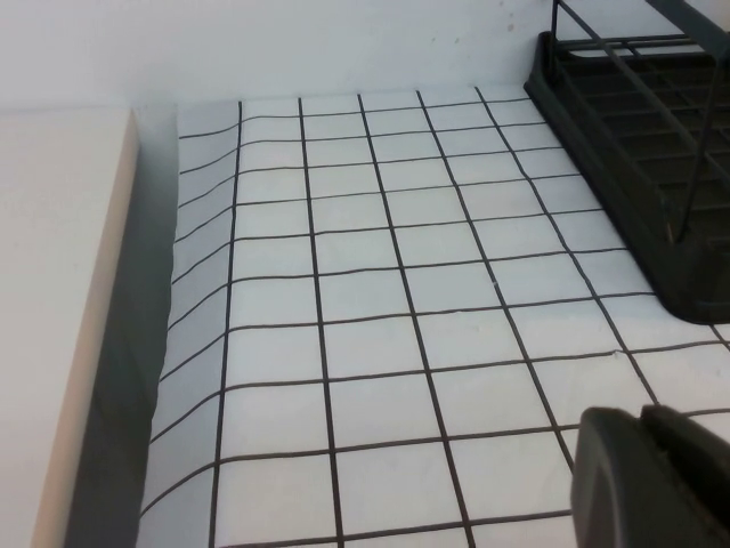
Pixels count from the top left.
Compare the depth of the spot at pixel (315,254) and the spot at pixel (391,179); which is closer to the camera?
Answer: the spot at pixel (315,254)
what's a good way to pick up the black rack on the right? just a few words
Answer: grip its frame firmly
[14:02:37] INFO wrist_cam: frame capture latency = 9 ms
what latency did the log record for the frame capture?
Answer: the log recorded a latency of 9 ms.
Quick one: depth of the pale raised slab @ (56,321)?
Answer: approximately 400 mm
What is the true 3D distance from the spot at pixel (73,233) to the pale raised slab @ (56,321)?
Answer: approximately 90 mm
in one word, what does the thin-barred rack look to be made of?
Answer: metal
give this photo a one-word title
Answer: gridlines
